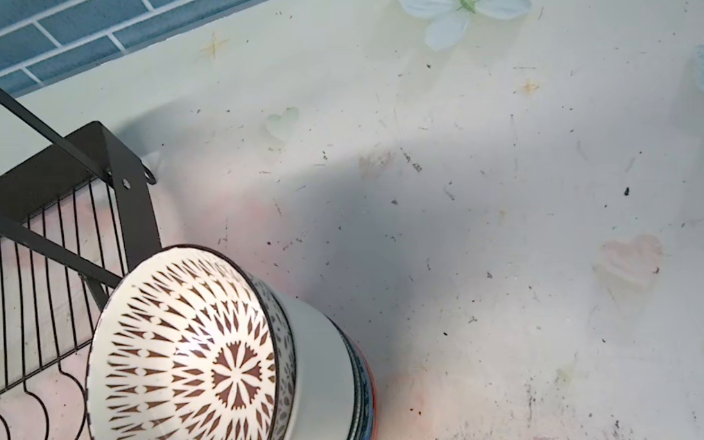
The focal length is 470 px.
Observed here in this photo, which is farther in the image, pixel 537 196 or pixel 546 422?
pixel 537 196

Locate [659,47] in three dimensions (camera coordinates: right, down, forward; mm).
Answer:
(227, -117, 371)

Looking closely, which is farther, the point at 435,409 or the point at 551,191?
the point at 551,191

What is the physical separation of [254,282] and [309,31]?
344mm

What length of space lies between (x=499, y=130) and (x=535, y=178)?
4.7 centimetres

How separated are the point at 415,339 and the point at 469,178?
0.12 metres

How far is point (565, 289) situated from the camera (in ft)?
1.02

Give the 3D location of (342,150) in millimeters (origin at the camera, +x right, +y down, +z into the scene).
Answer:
(-8, -52, 409)

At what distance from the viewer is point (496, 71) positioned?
15.77 inches

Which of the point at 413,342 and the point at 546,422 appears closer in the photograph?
the point at 546,422

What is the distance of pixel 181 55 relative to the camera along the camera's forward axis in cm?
51.8

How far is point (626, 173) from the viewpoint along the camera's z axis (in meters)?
0.34

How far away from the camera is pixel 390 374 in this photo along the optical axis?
1.035 feet

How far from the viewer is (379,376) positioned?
31.7cm

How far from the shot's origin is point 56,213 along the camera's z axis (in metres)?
0.47

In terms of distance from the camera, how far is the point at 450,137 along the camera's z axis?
385 millimetres

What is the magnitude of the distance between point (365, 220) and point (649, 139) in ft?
0.68
